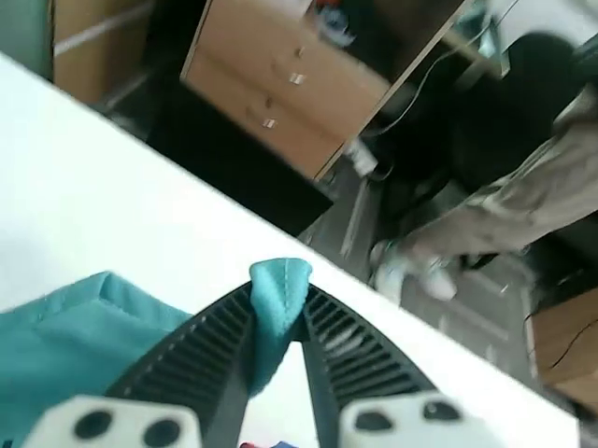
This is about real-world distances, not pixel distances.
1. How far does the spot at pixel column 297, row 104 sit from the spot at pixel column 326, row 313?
~1.20 meters
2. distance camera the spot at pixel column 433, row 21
1.16 meters from the camera.
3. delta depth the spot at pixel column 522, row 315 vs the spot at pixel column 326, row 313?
1.71 meters behind.
